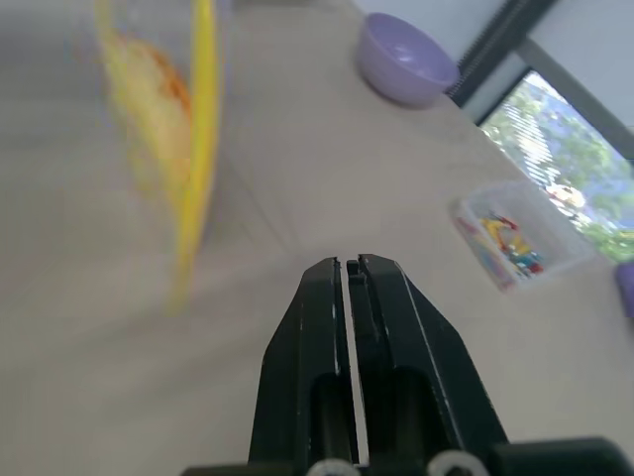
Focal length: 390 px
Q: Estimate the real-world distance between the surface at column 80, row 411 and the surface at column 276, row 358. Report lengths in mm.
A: 154
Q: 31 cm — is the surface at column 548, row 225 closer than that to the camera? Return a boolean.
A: false
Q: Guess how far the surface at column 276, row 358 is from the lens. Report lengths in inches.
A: 2.6
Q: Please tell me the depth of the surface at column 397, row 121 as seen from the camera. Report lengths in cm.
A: 43.9
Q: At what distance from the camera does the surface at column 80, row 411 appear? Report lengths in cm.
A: 17.2
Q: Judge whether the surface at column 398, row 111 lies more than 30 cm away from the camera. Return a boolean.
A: true
